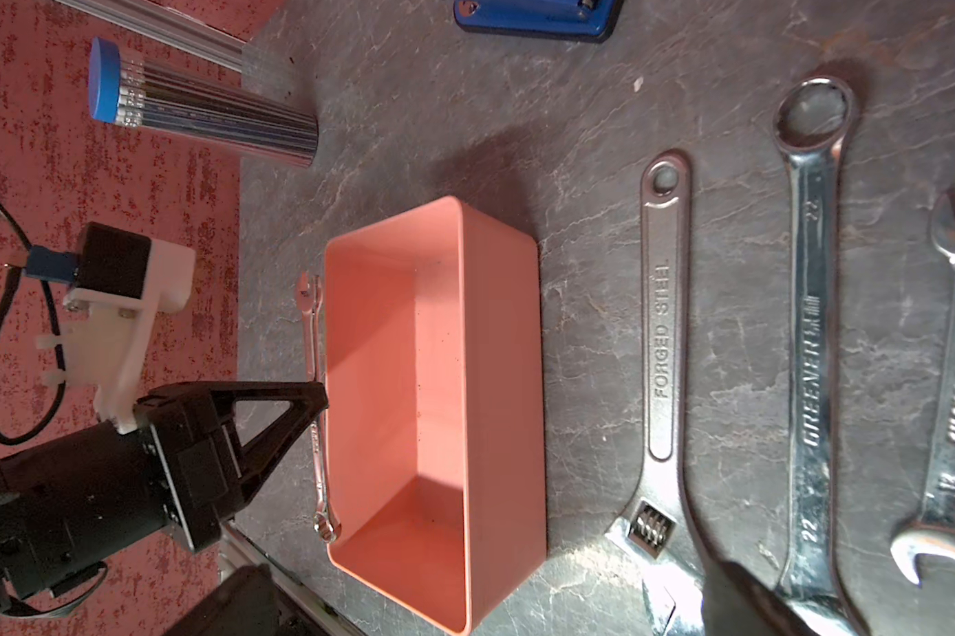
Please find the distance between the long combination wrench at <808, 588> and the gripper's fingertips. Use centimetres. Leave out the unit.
20.2
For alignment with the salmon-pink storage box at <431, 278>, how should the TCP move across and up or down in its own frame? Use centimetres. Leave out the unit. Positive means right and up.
[-4.5, -5.4]
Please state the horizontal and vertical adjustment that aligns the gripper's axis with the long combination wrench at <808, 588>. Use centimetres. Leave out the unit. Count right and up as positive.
[15.1, -10.7]
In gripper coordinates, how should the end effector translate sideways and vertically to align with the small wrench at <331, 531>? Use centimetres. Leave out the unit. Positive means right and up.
[-11.2, -18.6]
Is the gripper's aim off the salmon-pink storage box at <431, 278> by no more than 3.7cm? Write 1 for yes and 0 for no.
0
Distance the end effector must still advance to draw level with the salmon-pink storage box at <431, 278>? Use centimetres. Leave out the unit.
31.8
